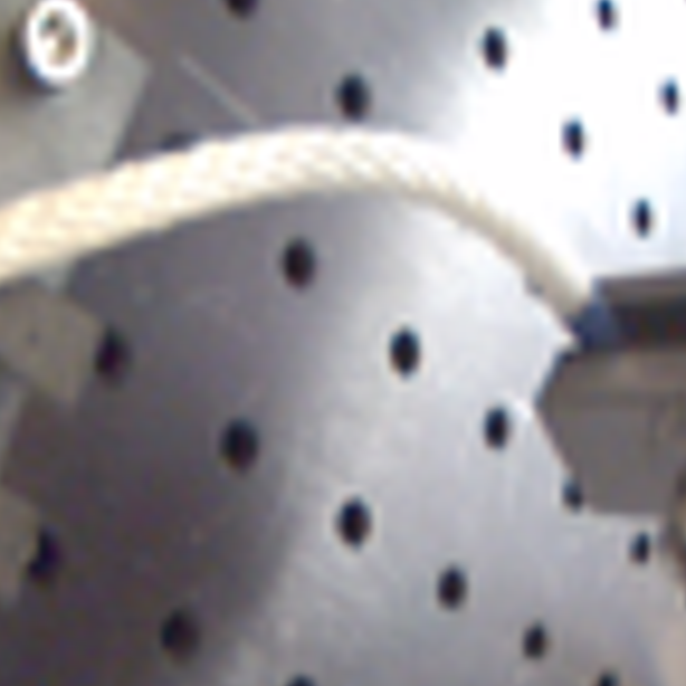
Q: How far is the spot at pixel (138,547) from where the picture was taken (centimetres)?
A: Estimated at 14.3 cm.
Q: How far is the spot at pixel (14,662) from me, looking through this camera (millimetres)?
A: That's 132 mm.
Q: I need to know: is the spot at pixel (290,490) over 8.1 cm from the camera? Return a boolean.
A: true
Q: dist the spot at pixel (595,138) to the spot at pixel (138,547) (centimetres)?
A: 11.0 cm or so.
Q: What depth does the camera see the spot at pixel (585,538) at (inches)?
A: Roughly 7.7 in from the viewpoint.
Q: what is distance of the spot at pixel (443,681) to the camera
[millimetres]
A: 174 mm from the camera.
